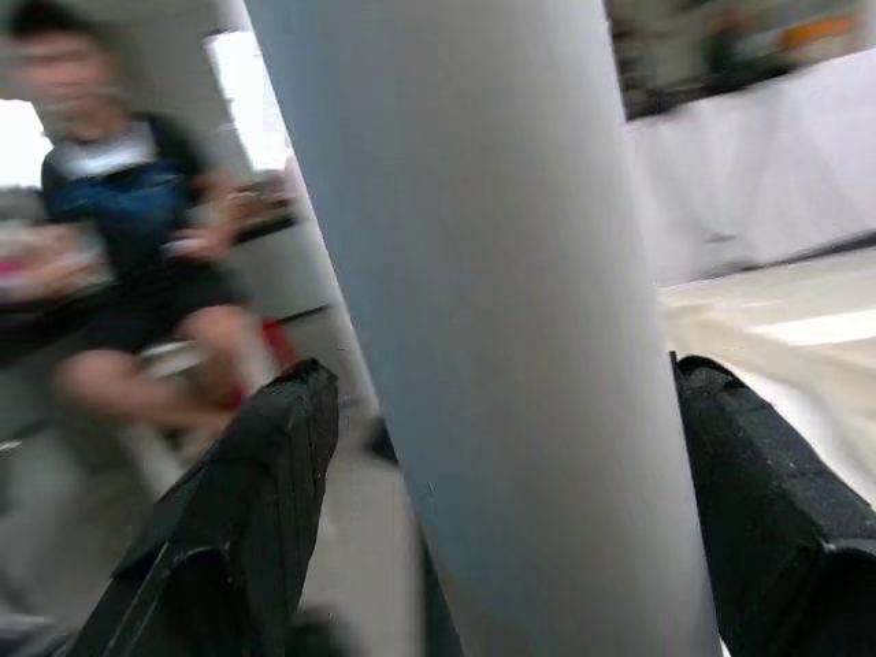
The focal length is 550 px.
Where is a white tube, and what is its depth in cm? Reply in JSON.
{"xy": [479, 379], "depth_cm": 5.9}
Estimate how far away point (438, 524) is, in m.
0.070
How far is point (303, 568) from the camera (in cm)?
7.8
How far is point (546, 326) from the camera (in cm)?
5.7
